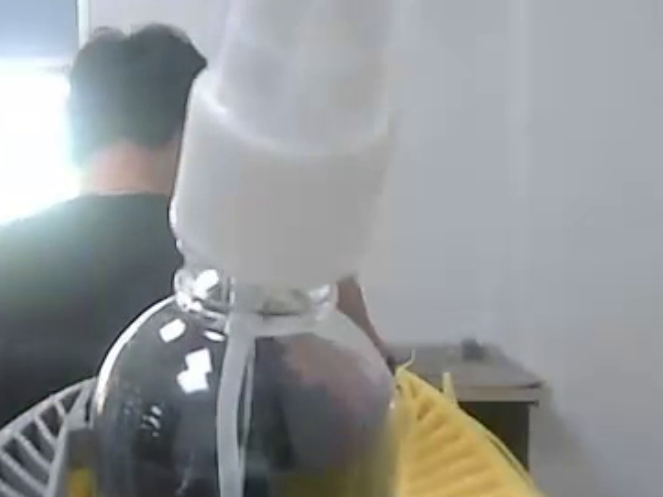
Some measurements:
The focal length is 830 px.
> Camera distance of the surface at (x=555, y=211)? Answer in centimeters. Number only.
183
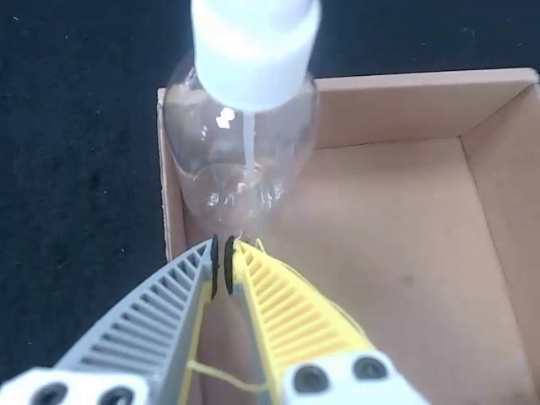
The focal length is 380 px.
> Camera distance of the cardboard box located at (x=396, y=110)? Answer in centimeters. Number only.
18
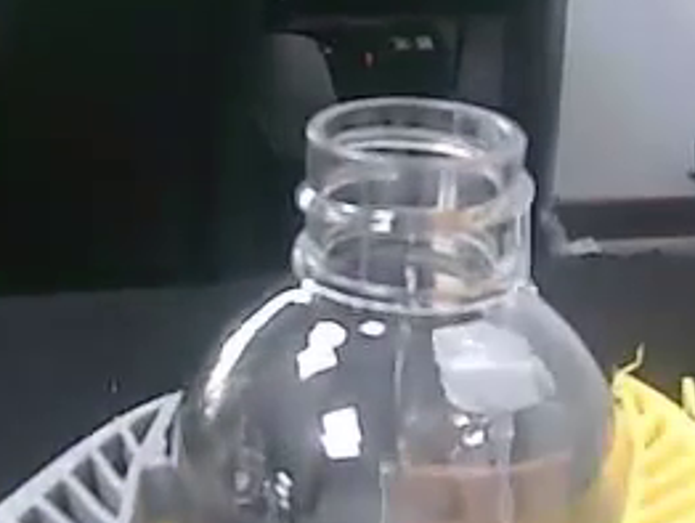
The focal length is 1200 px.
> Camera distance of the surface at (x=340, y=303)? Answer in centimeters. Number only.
11
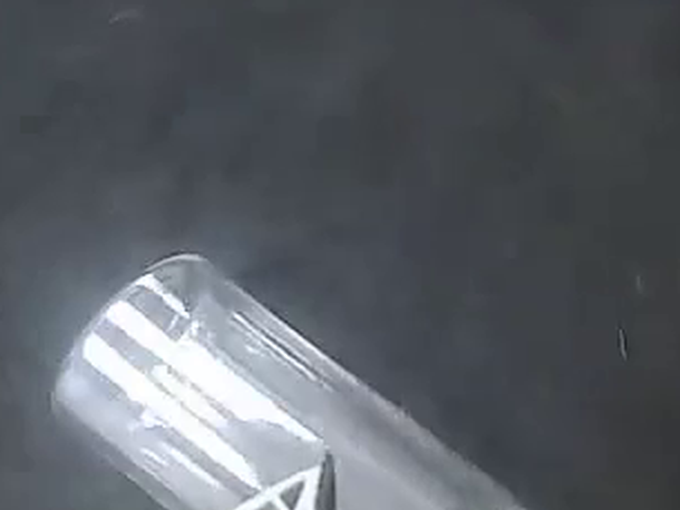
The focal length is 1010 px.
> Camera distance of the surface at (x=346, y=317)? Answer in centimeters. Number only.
22
